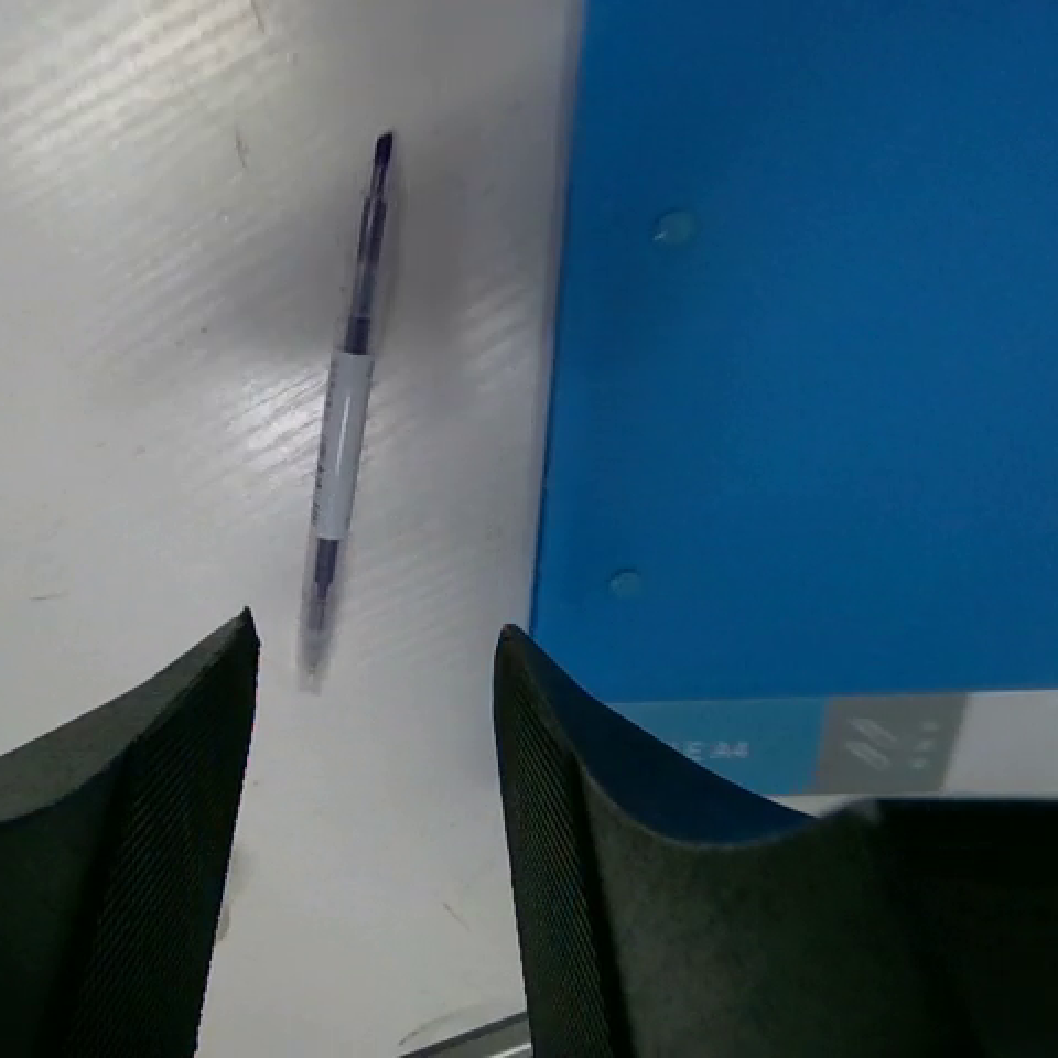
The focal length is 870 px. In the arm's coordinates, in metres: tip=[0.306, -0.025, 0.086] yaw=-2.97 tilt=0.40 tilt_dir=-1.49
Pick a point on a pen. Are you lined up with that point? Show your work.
Pen: at (349, 380)
Going straight down, the gripper lands at: (375, 465)
Error right in the image: about -0.006 m
Error up in the image: about 0.022 m
Image right, in the arm's axes = (cos(yaw), sin(yaw)) = (cos(-2.97), sin(-2.97)) = (-0.985, -0.171)
Image up, in the arm's axes = (-sin(yaw), cos(yaw)) = (0.171, -0.985)
Move = error right * image right + error up * image up = -0.006 * (-0.985, -0.171) + 0.022 * (0.171, -0.985) = (0.010, -0.021) m
New position = tip + move = (0.306, -0.025) + (0.010, -0.021) = (0.316, -0.046) m
Distance to move = sqrt(0.010^2 + (-0.021)^2) = 0.023 m
Lined up (within 0.02 m)? 0.023 >= 0.02, so no
